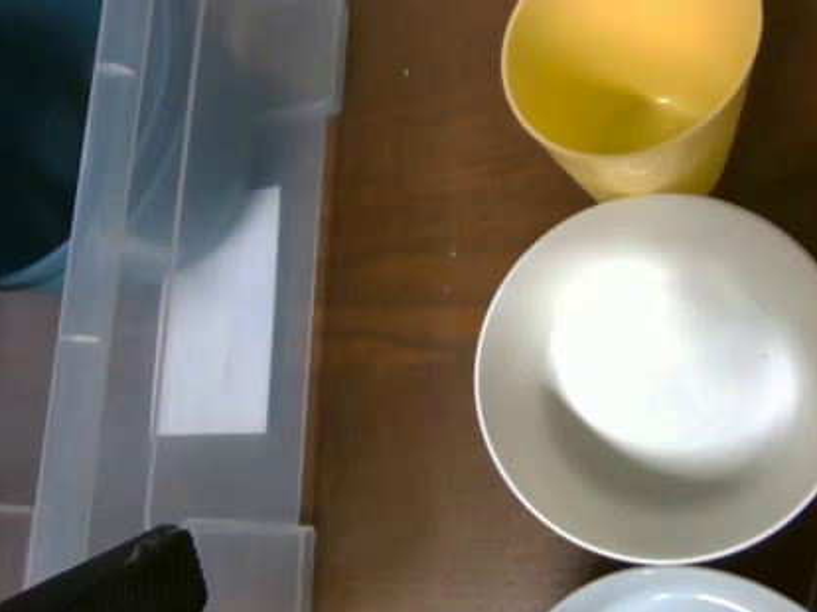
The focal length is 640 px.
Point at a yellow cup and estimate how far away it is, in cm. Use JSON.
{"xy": [624, 68], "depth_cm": 24.4}
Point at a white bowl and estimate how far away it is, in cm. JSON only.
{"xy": [668, 368], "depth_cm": 24.5}
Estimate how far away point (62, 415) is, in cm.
17.1
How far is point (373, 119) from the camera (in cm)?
31.4
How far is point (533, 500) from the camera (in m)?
0.212
